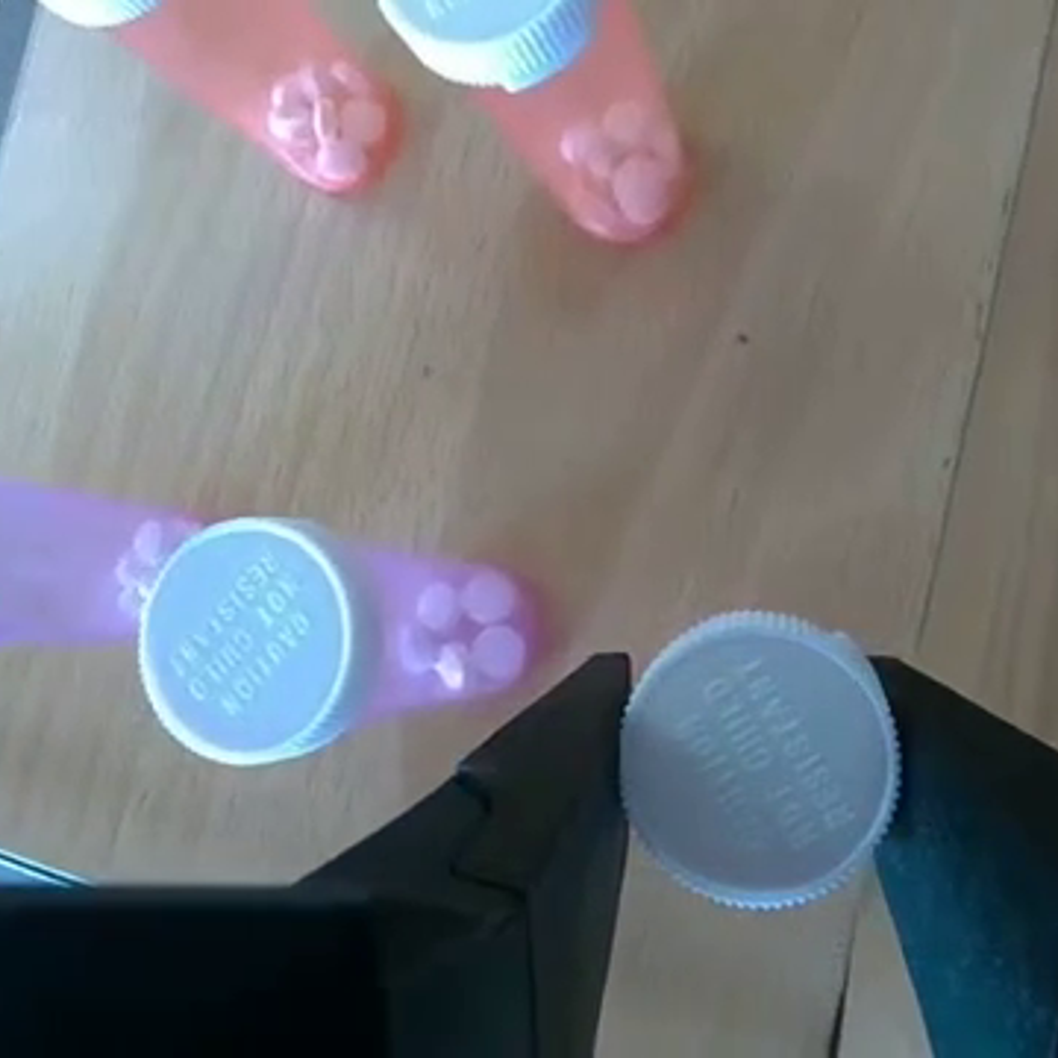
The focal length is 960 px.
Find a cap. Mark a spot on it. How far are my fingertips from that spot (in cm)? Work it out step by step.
Where the fingertips would meet: pixel (761, 703), depth ≈ 11.0 cm
Cap: pixel (762, 765), depth ≈ 8.8 cm
Forward = object depth - fingertip depth = 8.8 - 11.0 = -2.2 cm
Right of the fingertips ≈ -0.2 cm
Down from the fingertips ≈ 0.2 cm
Total distance = √(forward² + right² + down²) = √((-2.2)² + (-0.2)² + 0.2²) = 2.2 cm
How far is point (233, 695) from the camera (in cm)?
10.1
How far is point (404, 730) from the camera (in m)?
0.16
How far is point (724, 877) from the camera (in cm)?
8.8
